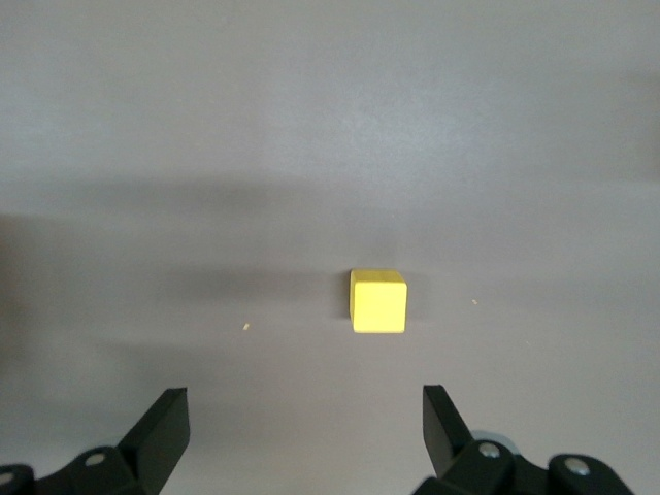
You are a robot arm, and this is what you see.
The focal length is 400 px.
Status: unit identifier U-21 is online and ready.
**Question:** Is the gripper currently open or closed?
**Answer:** The gripper is open.

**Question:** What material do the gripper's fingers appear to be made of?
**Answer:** Apparently black plastic or metal.

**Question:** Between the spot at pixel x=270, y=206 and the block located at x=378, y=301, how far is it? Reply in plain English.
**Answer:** The distance is about 14.2 centimetres.

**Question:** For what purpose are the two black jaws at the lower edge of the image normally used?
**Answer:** They are normally used for grasping and holding objects.

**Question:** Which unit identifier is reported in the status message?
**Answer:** The status message reports the unit identifier U-21.

